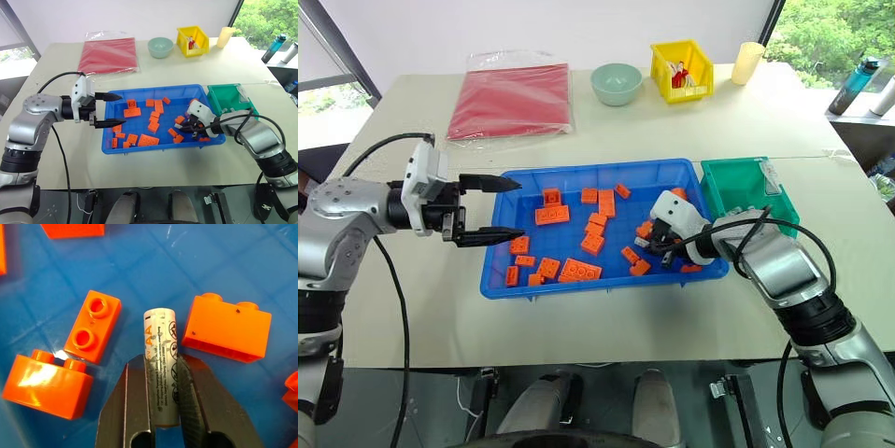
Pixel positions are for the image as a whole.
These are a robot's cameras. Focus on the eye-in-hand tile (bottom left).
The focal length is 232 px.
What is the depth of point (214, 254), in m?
0.12
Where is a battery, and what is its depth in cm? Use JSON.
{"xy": [161, 366], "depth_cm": 9.1}
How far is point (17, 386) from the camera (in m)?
0.09
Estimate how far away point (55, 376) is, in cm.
9.4
